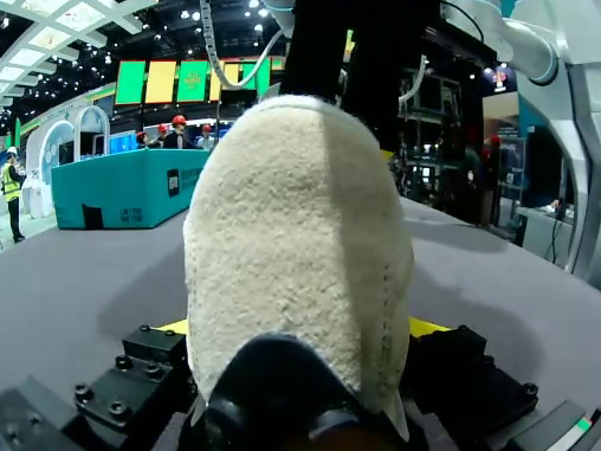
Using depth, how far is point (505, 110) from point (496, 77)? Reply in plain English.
It comes to 25.8 inches.
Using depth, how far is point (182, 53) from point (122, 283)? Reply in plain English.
It comes to 225.0 inches.
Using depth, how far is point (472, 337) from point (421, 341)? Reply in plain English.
It comes to 0.7 inches.
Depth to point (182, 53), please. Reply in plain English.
That's 154.6 inches.
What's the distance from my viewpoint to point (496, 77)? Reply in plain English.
Roughly 82.4 inches.
